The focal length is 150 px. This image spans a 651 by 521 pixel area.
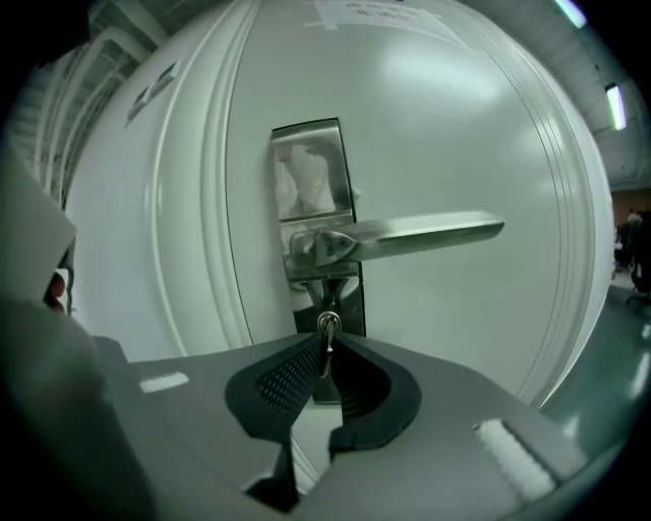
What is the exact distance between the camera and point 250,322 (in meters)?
0.15

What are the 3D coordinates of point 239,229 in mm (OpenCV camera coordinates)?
(-85, -28, 136)

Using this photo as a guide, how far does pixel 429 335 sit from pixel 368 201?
0.516 ft

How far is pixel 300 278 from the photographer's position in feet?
0.43

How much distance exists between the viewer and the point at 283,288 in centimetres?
14.0

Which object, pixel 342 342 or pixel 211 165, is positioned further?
pixel 211 165

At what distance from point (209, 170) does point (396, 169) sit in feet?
0.62

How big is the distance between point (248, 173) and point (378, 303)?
0.18 meters

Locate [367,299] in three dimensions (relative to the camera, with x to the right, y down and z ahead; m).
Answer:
(0.039, 0.039, 0.142)

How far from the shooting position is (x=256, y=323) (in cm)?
14.6

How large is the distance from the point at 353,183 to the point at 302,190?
0.147ft

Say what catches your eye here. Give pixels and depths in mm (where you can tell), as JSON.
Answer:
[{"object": "lever", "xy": [428, 233]}, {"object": "lock", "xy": [313, 183], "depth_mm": 122}, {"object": "key", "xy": [329, 327]}]

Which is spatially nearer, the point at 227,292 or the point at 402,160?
the point at 402,160

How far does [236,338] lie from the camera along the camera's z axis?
14.8cm

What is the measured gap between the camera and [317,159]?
12.1cm

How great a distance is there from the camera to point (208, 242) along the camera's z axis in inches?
5.24

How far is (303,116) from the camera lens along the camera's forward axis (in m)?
0.12

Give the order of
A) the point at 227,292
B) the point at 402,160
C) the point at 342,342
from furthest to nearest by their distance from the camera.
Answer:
the point at 227,292 → the point at 402,160 → the point at 342,342
